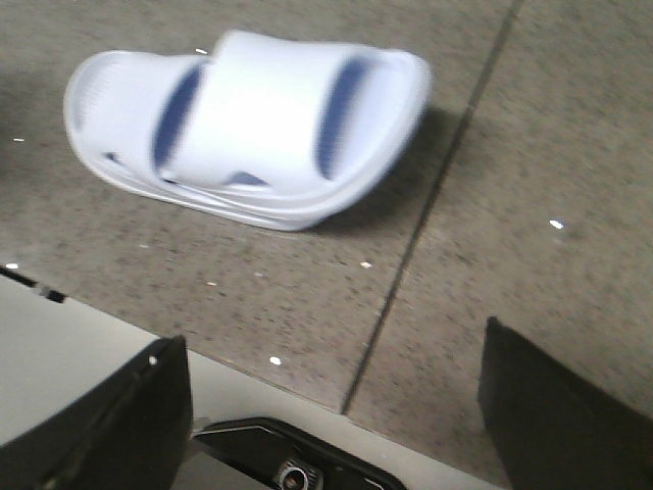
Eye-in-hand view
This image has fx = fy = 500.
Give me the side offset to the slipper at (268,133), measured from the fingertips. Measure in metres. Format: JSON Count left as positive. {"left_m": 0.033}
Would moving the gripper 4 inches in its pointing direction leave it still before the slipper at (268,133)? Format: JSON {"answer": true}
